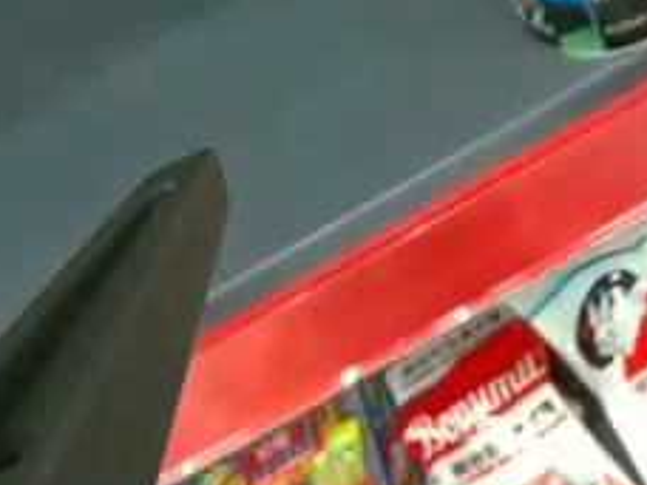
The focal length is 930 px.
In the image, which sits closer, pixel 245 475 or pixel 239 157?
pixel 239 157

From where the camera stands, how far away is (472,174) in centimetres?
28.5

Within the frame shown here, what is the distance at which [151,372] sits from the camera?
10.8 cm

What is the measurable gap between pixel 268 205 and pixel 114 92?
11.5 cm

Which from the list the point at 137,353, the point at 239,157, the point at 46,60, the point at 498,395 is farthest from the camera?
the point at 498,395

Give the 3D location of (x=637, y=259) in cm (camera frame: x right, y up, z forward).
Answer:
(22.4, -1.3, 64.2)

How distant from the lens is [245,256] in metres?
0.310

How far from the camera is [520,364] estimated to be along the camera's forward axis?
645 millimetres

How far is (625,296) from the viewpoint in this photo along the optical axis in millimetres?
634

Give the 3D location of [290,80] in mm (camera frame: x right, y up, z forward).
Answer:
(-10, 59, 350)

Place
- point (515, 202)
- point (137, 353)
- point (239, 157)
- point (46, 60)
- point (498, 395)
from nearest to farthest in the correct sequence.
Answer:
point (137, 353) → point (515, 202) → point (239, 157) → point (46, 60) → point (498, 395)

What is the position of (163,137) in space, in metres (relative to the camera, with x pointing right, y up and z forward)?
(-0.057, 0.039, 0.367)

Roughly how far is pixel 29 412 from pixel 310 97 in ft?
0.838

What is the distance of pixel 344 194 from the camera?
0.304 m

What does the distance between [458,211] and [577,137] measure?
4.3 cm

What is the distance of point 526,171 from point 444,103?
0.041m

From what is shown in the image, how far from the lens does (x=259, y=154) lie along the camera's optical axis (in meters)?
0.335

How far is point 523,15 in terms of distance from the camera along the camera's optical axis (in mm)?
299

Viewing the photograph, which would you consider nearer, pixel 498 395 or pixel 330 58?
pixel 330 58

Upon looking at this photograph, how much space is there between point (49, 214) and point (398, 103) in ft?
0.468

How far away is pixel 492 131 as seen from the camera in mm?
286

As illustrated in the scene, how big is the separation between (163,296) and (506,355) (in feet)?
1.870

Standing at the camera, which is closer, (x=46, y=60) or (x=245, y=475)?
(x=46, y=60)
